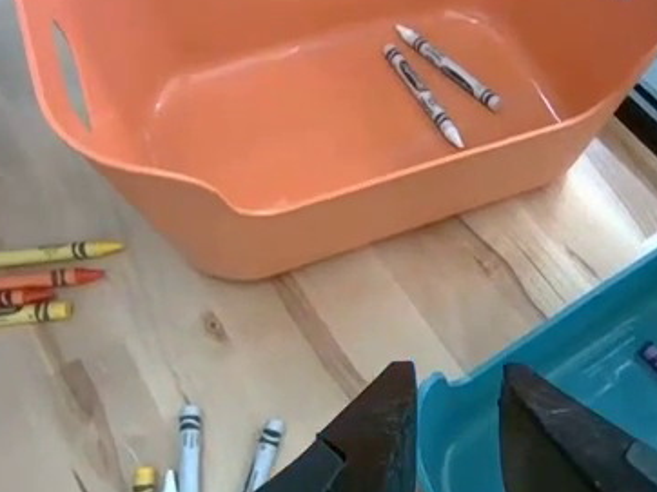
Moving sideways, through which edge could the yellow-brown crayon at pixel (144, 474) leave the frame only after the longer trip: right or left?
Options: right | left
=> right
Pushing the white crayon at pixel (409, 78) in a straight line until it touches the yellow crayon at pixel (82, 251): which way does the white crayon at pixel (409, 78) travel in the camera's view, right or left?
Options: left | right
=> left
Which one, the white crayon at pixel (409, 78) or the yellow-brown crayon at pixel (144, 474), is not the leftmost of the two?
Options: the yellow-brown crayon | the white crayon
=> the white crayon
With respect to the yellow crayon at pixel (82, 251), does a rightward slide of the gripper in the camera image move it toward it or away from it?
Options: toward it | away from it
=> away from it
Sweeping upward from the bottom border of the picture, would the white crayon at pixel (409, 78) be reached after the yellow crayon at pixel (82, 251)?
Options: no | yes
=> yes
